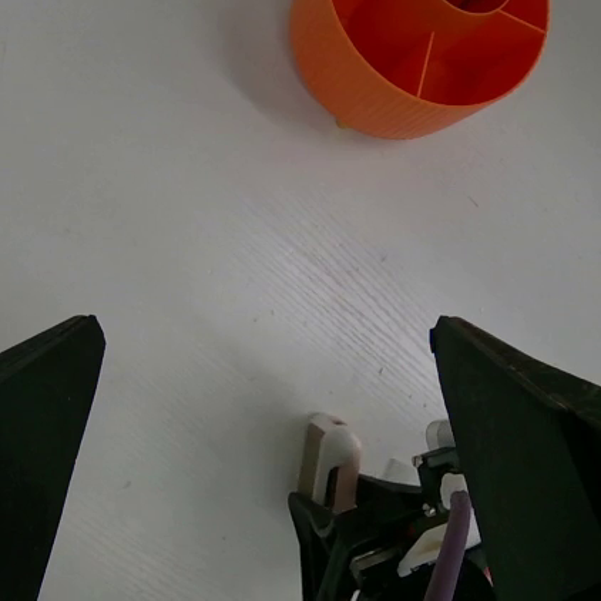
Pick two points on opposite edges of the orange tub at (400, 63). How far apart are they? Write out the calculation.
Real size ≈ 15.9 cm
Edges: (291, 28), (546, 28)
Size in the image = 546 - 291 = 255 px
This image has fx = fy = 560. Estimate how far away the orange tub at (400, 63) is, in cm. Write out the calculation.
Depth = focal length * real size / size in the image = 560 * 15.9 / 255 = 34.9 cm
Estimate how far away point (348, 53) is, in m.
0.309
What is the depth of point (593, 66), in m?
0.471
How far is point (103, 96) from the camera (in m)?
0.354
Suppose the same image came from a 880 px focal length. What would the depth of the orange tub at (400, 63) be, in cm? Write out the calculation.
Depth = focal length * real size / size in the image = 880 * 15.9 / 255 = 54.9 cm
